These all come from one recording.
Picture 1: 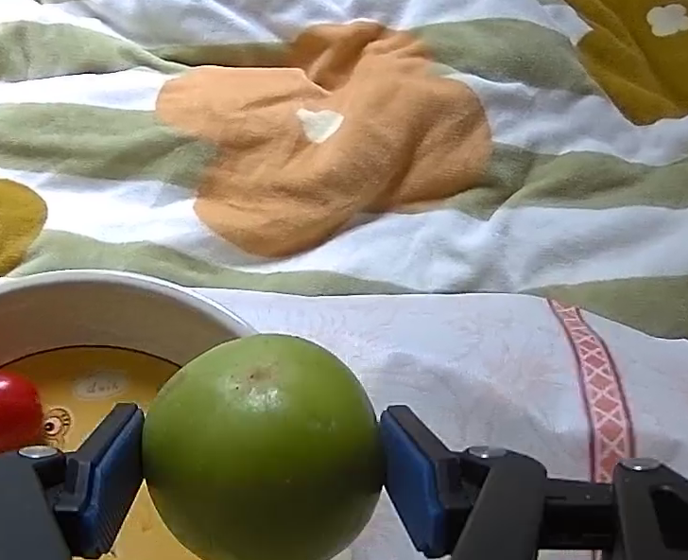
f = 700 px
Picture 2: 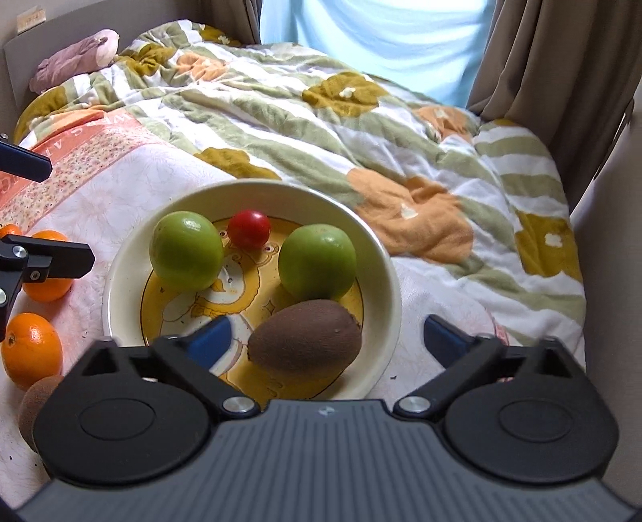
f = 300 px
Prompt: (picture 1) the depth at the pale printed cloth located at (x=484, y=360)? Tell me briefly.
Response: Around 26.6 centimeters.

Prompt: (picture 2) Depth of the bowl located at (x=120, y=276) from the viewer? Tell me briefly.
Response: Its depth is about 17.0 centimeters.

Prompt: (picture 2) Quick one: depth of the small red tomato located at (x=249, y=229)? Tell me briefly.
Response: Approximately 21.6 centimeters.

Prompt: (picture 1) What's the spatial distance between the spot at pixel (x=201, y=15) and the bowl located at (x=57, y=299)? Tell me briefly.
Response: Estimated: 46.9 centimeters.

